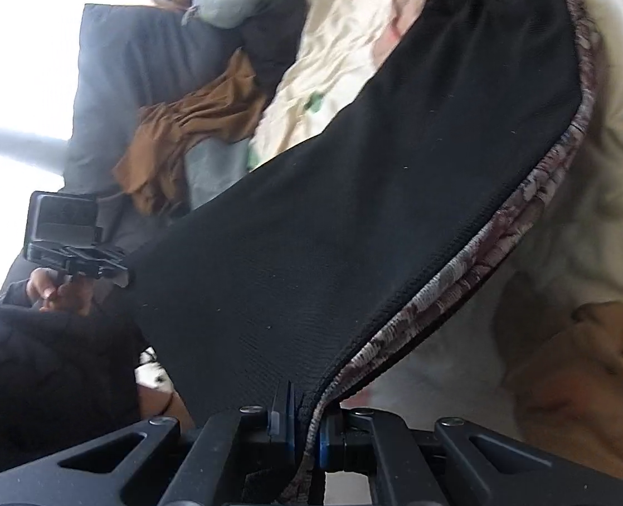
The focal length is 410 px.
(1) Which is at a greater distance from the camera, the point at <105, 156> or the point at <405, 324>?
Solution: point at <105, 156>
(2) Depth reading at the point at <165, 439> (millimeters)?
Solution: 73
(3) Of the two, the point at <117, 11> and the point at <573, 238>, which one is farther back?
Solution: point at <117, 11>
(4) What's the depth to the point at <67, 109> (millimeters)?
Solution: 934
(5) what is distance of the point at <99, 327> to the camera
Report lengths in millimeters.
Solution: 466
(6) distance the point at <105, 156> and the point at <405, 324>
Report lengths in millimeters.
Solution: 977
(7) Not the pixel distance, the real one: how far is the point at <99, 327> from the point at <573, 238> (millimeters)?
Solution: 505
